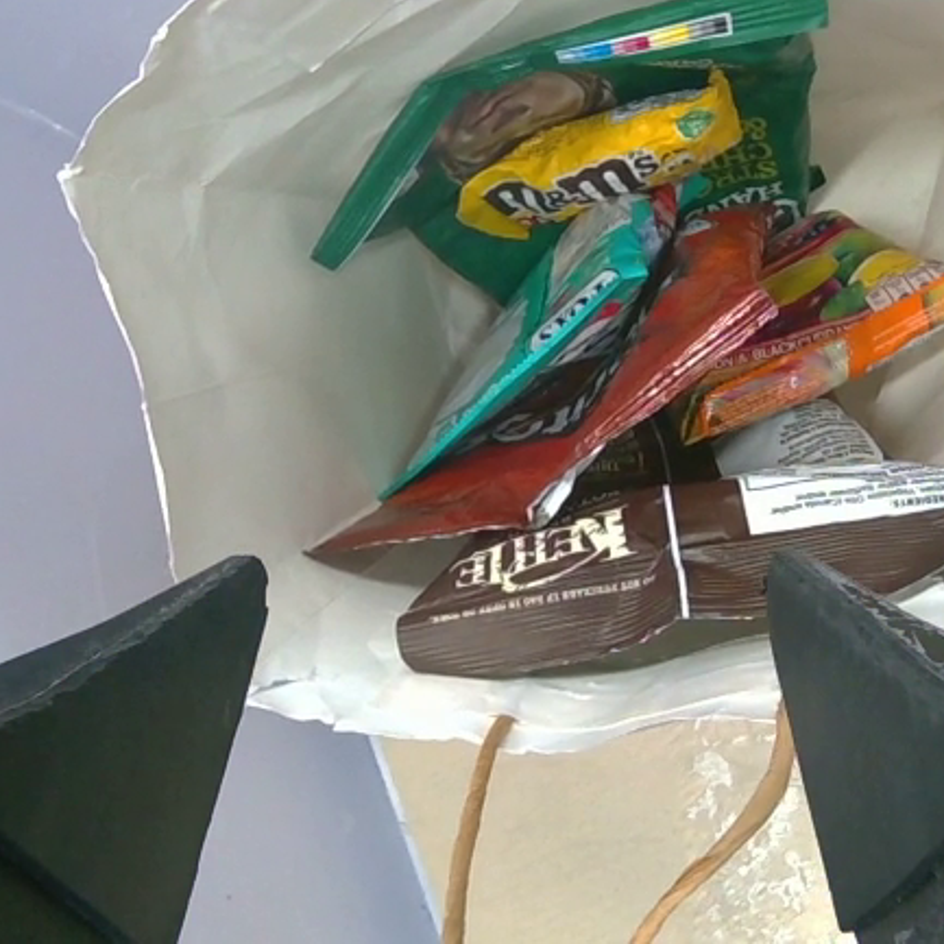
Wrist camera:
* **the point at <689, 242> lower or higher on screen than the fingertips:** Higher.
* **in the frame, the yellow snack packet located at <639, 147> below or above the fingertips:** Above.
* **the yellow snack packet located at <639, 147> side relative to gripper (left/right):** Right.
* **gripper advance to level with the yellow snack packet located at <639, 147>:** 23.1 cm.
